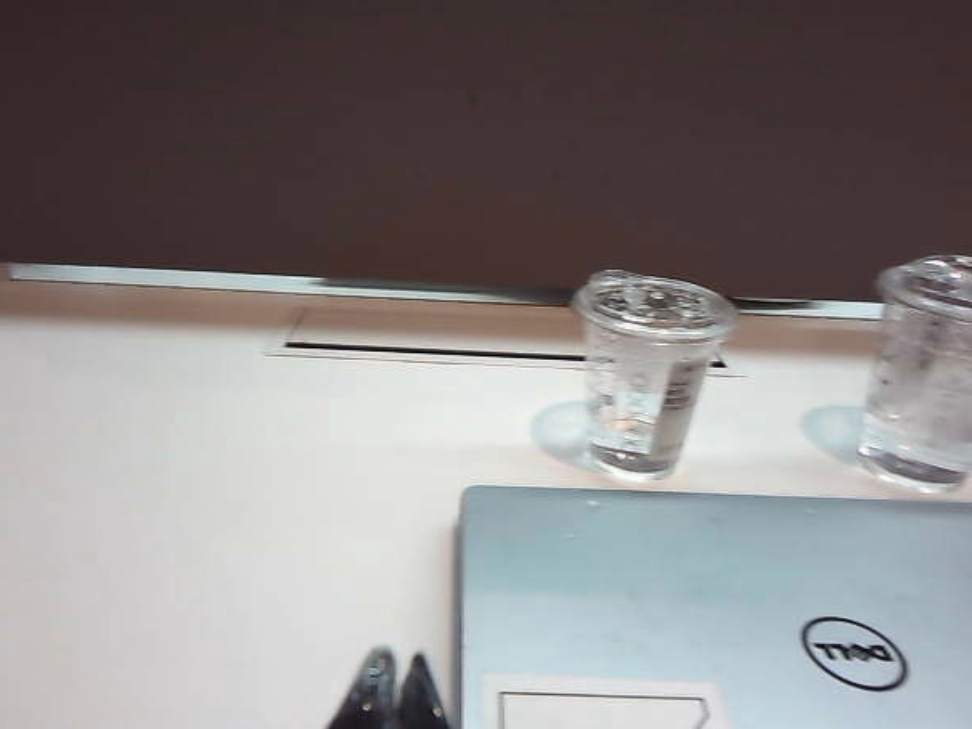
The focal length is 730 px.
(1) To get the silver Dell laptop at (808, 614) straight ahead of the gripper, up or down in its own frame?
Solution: down
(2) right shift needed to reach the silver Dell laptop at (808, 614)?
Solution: yes
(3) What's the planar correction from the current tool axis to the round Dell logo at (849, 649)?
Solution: right by 164 mm, then down by 164 mm
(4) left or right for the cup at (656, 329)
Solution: right
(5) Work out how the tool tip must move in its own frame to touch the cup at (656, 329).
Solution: right by 108 mm, then down by 87 mm, then forward by 302 mm
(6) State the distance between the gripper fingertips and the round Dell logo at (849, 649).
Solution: 276 mm
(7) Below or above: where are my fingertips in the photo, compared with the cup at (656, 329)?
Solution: below
